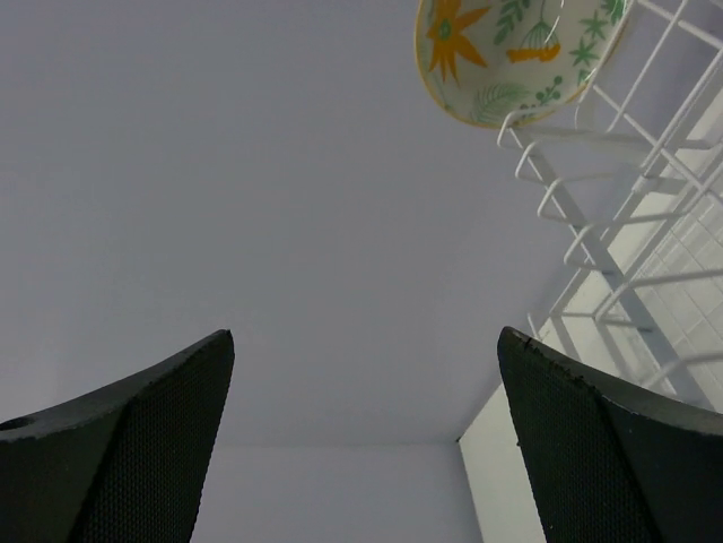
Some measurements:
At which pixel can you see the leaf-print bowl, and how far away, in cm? (514,51), 30.1 centimeters
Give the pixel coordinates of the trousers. This photo doesn't show any trousers.
